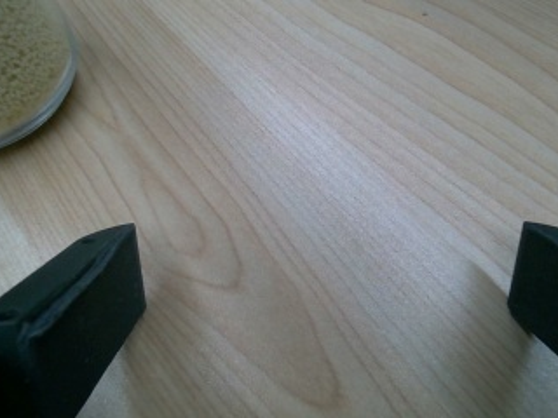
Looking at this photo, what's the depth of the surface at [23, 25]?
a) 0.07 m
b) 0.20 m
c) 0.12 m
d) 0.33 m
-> c
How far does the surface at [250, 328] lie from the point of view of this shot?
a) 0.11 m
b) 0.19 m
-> a
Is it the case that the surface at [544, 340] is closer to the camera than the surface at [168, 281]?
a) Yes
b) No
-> a
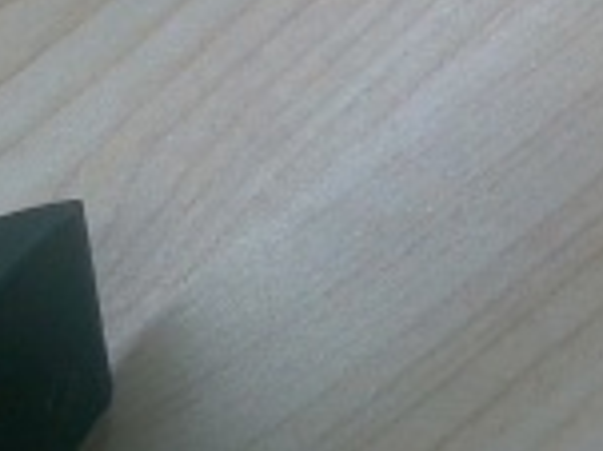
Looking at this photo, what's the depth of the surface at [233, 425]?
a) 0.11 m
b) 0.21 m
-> a
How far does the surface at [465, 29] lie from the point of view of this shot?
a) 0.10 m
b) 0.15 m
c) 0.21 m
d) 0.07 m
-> b
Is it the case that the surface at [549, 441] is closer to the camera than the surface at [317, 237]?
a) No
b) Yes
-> b
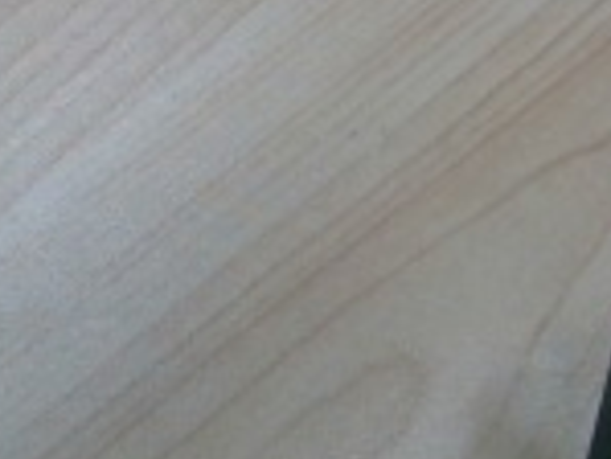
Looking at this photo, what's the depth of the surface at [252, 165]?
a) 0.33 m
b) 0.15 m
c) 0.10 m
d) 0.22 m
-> b
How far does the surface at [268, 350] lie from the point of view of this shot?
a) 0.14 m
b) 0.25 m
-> a
